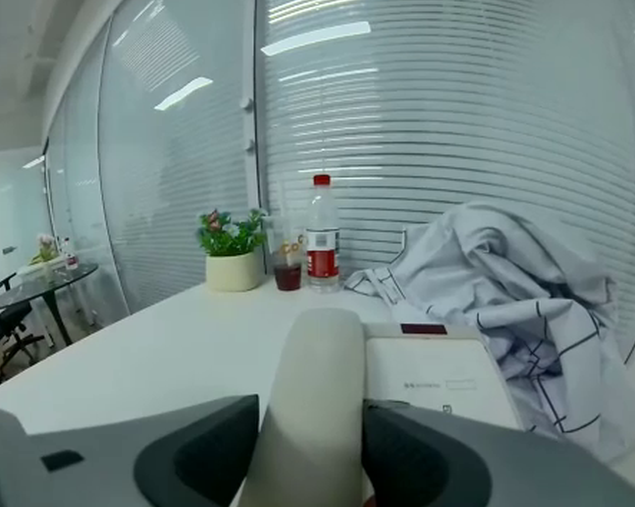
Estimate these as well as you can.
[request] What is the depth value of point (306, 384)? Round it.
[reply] The camera is 10 centimeters from point (306, 384).
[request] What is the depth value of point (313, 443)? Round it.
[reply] The camera is 8 centimeters from point (313, 443).
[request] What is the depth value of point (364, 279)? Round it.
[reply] The camera is 40 centimeters from point (364, 279).
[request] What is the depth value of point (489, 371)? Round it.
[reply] The camera is 12 centimeters from point (489, 371).
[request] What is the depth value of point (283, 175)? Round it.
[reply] The camera is 51 centimeters from point (283, 175).
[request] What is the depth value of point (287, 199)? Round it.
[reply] The camera is 52 centimeters from point (287, 199).
